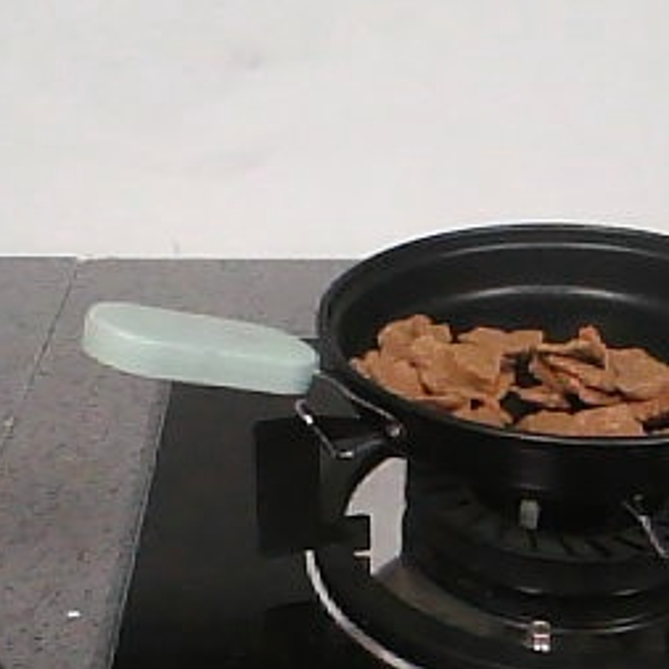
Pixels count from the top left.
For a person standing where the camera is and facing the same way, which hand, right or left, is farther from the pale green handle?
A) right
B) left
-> A) right
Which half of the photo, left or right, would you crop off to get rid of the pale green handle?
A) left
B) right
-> A) left
